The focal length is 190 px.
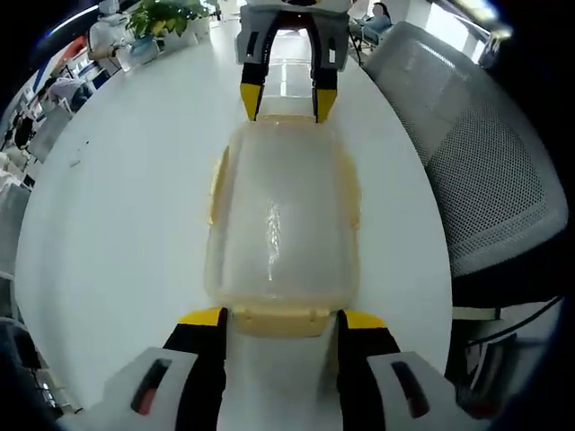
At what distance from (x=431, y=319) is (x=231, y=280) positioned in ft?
0.583

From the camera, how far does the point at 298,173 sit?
165mm

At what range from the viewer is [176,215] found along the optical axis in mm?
149

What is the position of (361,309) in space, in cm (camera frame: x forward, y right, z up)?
(12.3, 5.7, -6.5)

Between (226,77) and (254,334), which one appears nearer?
(254,334)

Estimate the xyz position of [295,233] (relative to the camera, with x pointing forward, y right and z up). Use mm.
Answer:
(145, 8, -8)

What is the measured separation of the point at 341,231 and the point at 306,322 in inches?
2.93

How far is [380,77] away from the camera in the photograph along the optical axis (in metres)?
0.278

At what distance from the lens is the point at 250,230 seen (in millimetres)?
145

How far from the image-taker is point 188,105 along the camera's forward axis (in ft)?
0.703

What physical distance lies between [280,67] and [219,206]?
0.289m

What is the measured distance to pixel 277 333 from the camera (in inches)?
4.45

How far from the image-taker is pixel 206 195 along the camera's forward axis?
0.156m

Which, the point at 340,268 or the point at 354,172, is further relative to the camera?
the point at 354,172

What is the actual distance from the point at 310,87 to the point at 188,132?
182mm

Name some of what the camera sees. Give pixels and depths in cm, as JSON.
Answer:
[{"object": "container", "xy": [280, 220], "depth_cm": 14.8}]

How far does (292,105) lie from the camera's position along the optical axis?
206 millimetres

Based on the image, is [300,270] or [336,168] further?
[336,168]
